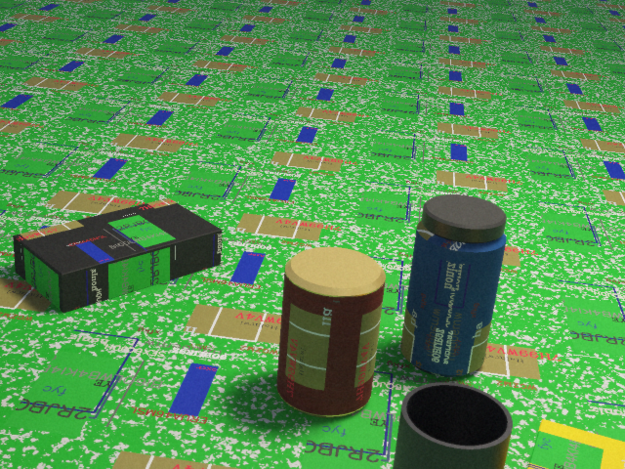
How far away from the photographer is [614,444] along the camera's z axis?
0.624 metres

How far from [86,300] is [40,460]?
209mm

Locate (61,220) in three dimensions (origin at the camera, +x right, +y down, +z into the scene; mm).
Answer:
(-266, -15, 956)

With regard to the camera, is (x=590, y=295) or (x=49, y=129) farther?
(x=49, y=129)

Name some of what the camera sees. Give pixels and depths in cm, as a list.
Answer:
- mug (454,425): 57.8 cm
- jar (453,284): 69.8 cm
- can (329,330): 64.1 cm
- box (115,253): 81.0 cm

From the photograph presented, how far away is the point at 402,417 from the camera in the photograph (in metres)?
0.534

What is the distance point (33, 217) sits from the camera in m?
0.958

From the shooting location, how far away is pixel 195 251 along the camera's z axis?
0.861m

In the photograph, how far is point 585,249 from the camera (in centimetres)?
99.0

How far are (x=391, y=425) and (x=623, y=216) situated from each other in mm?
544

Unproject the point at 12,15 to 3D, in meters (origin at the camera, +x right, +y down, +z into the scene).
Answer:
(-0.602, -0.439, 1.814)

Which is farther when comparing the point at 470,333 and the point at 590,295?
the point at 590,295

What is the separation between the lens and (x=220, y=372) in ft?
2.364

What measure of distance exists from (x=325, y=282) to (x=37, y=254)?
0.299 metres

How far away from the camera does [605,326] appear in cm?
83.7

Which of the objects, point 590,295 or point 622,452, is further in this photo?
point 590,295

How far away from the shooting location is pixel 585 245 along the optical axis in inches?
39.36

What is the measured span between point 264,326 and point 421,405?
251mm
